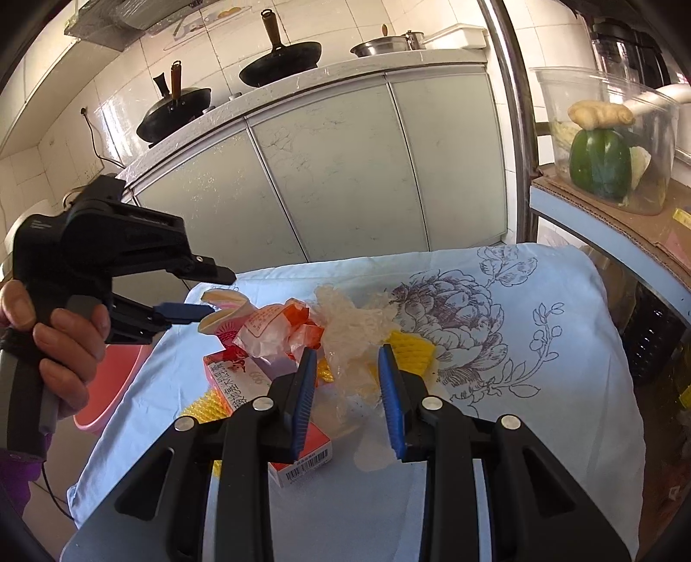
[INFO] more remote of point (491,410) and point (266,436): point (491,410)
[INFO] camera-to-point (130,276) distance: 26.7 inches
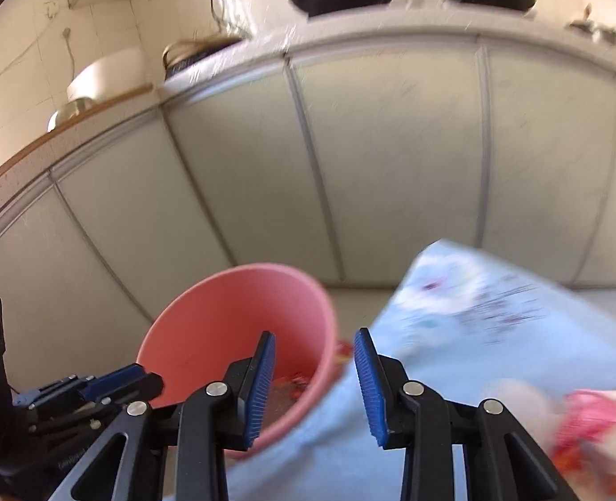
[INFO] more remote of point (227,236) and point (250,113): point (227,236)
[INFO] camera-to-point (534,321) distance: 6.7 inches
